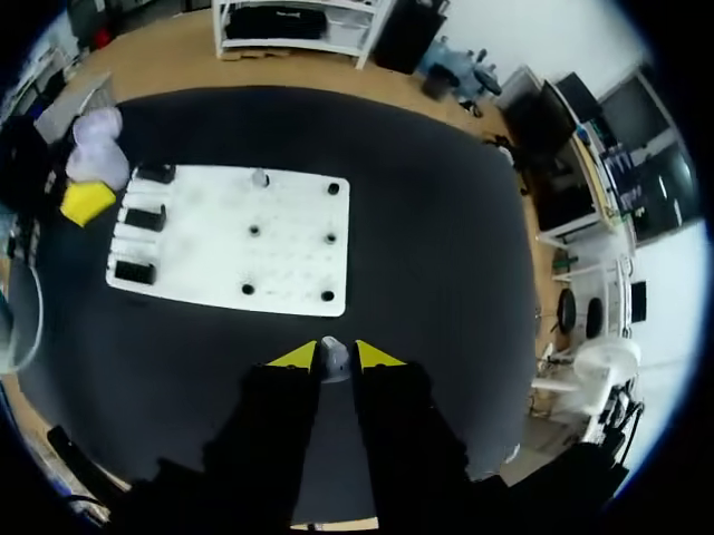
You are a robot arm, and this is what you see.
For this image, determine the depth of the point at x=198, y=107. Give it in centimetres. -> 25.7 centimetres.
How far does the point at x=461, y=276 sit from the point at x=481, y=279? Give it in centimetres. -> Just about 4.2 centimetres.
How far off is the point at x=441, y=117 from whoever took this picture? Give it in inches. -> About 59.4 inches from the camera.
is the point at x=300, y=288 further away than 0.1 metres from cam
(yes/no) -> yes
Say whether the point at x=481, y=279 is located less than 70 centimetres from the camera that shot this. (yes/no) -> yes
